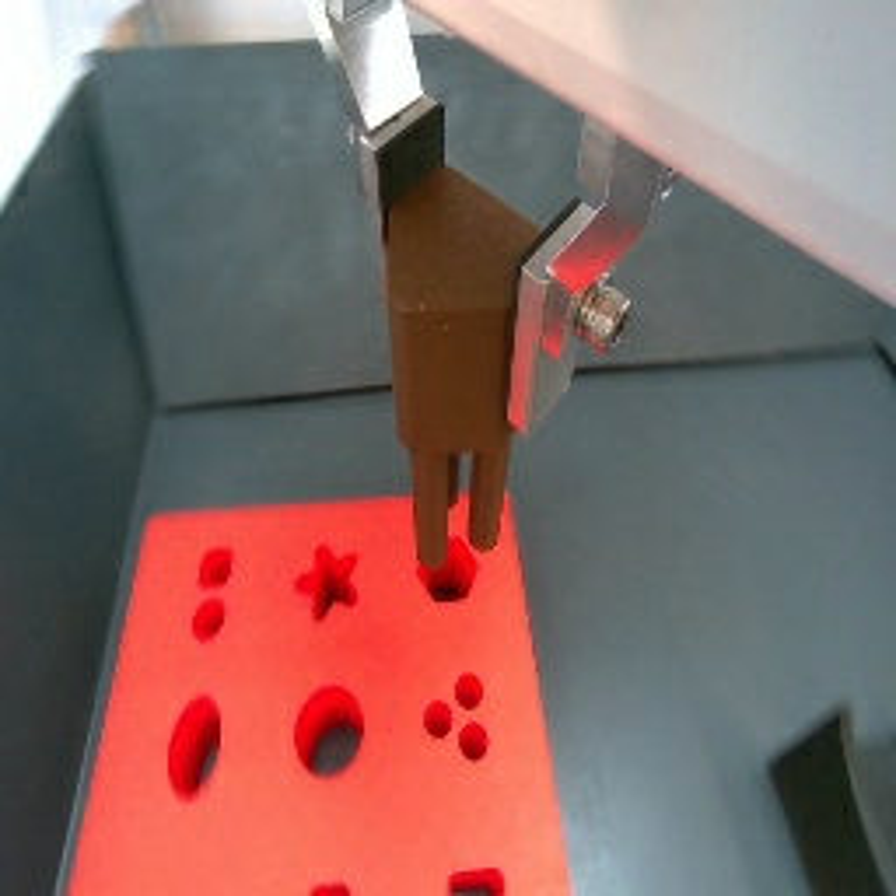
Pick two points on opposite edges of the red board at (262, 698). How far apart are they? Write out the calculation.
True size ≈ 22.6 cm
Endpoints: (110, 698), (537, 698)
Size in the image = 537 - 110 = 427 px
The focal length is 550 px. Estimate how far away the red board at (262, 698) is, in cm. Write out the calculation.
Distance = focal length · true size / size in the image = 550 · 22.6 / 427 = 29.1 cm
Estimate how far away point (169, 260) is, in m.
0.425
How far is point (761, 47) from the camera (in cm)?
6.1
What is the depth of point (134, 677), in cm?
29.1
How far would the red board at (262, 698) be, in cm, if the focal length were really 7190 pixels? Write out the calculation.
Distance = focal length · true size / size in the image = 7190 · 22.6 / 427 = 380.5 cm
